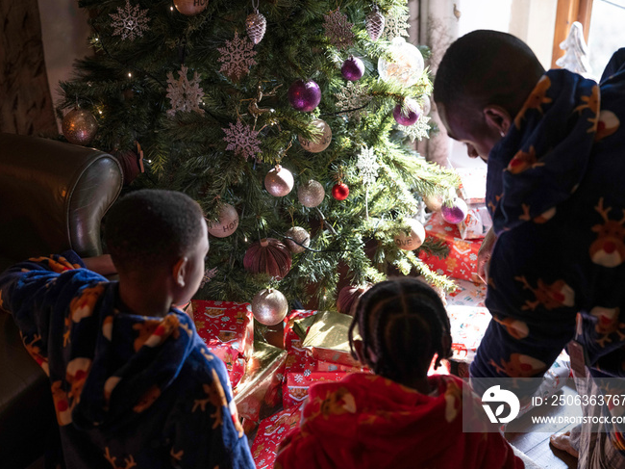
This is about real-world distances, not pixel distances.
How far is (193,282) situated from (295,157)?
0.93 m

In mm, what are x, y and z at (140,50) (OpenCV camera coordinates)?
(-513, -548, 1713)

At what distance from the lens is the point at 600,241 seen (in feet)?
2.73

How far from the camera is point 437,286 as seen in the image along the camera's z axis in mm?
2072

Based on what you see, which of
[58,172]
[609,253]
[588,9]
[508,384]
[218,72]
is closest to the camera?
[609,253]

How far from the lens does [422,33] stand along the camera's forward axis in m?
2.34

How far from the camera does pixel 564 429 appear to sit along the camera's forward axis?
1.74 meters

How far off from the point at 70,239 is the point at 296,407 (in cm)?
79

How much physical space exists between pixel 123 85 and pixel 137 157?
8.8 inches

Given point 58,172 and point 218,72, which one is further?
point 218,72

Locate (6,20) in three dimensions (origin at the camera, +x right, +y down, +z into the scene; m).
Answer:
(-1.34, -0.94, 2.51)

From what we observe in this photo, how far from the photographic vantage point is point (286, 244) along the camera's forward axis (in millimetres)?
1923

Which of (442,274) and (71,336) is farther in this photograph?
(442,274)

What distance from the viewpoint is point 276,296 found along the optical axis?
1808mm

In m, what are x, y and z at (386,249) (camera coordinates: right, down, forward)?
(0.27, 0.06, 2.09)

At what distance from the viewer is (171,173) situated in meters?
1.89

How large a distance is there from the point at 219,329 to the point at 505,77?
1.23m

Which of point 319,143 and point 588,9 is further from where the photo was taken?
point 588,9

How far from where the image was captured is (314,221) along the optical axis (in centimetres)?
218

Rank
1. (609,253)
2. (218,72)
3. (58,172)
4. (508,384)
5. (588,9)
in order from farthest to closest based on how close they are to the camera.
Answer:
(588,9), (218,72), (58,172), (508,384), (609,253)

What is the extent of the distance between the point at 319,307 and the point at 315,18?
101cm

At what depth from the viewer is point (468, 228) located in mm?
2297

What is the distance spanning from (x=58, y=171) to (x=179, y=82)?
0.45 m
